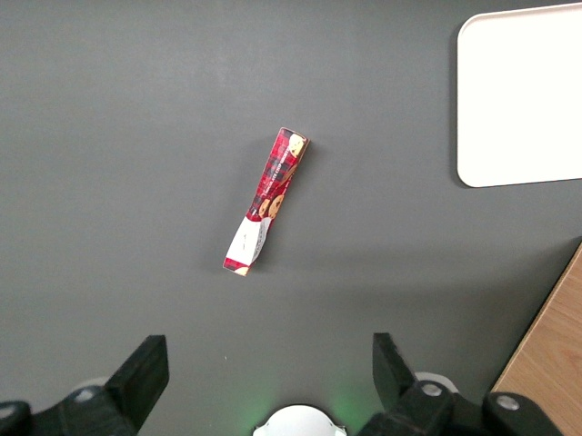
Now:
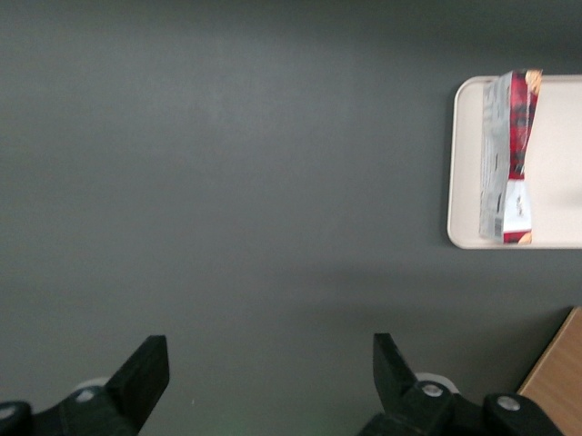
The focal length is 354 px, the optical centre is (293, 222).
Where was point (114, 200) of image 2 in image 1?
[132, 171]
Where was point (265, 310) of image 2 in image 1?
[288, 264]
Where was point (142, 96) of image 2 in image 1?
[149, 65]
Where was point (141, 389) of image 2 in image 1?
on the gripper
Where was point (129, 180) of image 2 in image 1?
[145, 149]
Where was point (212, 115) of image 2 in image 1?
[219, 78]
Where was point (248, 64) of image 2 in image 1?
[250, 23]
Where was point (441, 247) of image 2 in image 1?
[453, 188]
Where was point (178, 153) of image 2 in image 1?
[190, 118]
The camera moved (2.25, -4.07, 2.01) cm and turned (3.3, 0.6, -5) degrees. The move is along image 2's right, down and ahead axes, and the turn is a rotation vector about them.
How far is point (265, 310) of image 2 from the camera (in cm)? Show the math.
Same point in image 1: (288, 264)
Lens distortion: small
Without the rotation = (288, 264) rotated by (-3.3, -0.6, 5) degrees = (280, 284)
Parallax in y = 284 - 310 = -26 px
Pixels from centre = 284 - 222 = 62 px
Depth = (focal length * move down - pixels from centre * move ahead) / parallax = (354 * (-4.07) - 62 * 2.01) / (-26) = (-1440.78 - 124.62) / (-26) = -1565.4 / (-26) = 60.2 cm
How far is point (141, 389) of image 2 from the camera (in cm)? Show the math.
Same point in image 1: it moves with the camera, so can't triangulate
Depth ~ 12.3 cm
